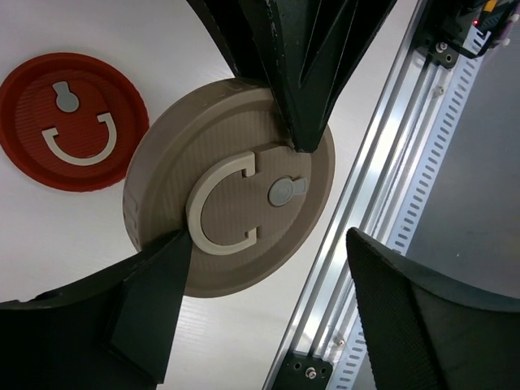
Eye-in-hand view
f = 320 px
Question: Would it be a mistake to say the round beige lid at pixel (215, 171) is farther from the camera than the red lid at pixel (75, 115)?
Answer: Yes.

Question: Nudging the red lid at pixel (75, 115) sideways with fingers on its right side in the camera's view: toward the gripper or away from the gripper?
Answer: Away from the gripper.

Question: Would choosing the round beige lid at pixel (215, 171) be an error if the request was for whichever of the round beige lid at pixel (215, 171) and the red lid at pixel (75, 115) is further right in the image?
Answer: No.

